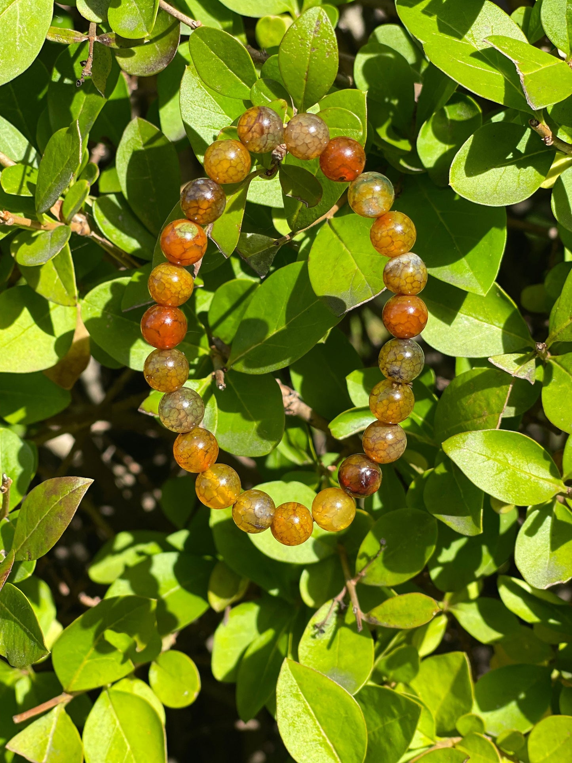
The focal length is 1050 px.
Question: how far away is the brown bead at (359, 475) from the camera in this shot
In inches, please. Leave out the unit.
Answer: 7.5

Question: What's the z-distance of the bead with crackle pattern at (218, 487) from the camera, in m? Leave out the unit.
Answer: 0.190

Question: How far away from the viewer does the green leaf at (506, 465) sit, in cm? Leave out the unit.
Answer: 18.7

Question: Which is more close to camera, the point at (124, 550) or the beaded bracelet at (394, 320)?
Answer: beaded bracelet at (394, 320)

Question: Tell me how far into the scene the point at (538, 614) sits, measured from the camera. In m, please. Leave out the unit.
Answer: 0.211

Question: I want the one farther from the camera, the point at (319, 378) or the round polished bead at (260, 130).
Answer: point at (319, 378)

